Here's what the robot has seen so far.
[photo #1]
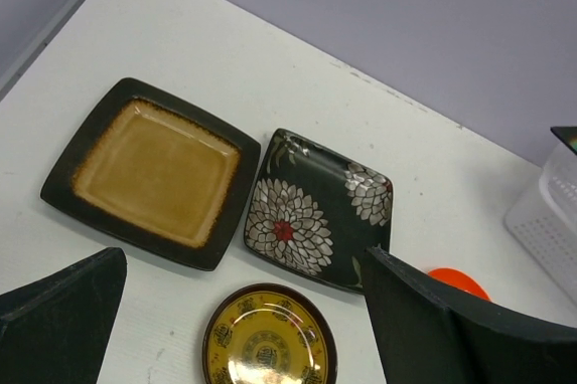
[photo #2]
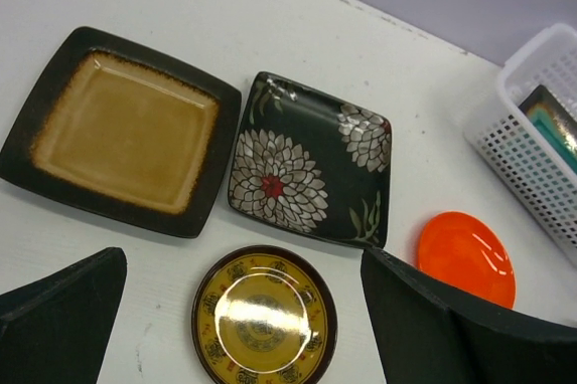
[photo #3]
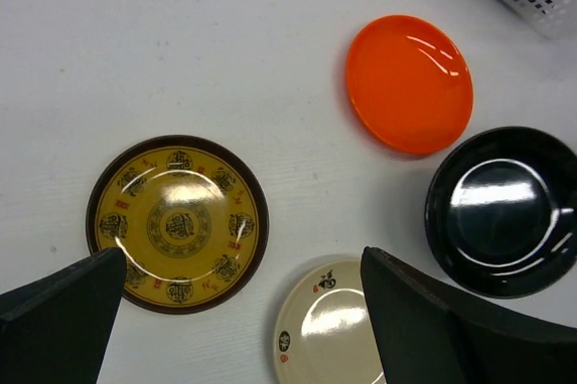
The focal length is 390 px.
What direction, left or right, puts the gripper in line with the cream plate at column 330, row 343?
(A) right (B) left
A
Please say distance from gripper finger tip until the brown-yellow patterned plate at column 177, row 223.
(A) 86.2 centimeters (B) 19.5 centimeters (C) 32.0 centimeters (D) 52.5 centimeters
B
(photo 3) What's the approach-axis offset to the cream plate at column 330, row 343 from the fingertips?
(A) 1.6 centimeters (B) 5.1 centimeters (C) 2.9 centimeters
B
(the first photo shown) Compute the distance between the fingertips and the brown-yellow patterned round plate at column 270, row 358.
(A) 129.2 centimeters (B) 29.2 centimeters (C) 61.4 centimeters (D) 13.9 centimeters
B
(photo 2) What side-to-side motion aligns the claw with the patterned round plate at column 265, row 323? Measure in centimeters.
1.4 centimeters right.
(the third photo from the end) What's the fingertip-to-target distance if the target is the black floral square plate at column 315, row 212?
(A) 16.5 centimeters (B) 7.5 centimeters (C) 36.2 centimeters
C
